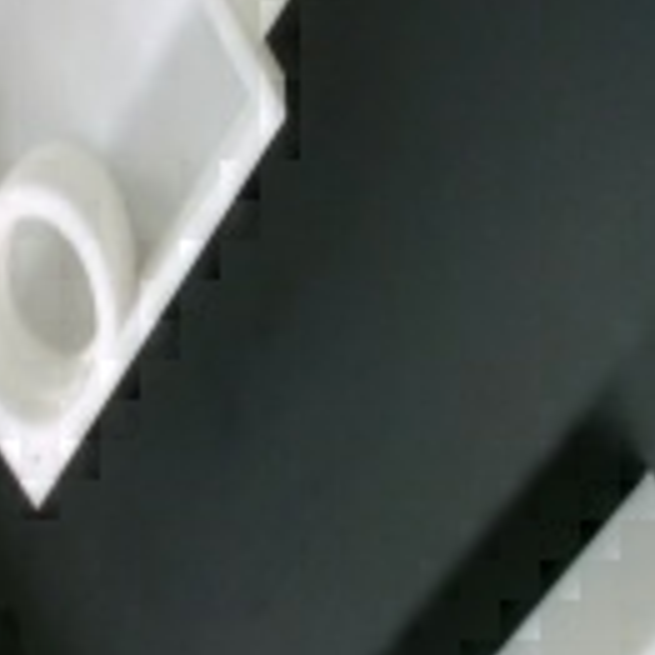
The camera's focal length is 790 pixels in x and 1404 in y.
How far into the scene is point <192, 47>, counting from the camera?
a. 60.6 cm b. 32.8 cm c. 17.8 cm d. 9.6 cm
c
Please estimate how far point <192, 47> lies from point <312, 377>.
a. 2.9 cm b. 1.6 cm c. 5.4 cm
c
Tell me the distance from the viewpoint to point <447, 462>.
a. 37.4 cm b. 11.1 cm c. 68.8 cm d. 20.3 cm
d
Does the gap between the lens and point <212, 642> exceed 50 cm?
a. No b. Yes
a
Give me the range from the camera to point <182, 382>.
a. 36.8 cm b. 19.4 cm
b
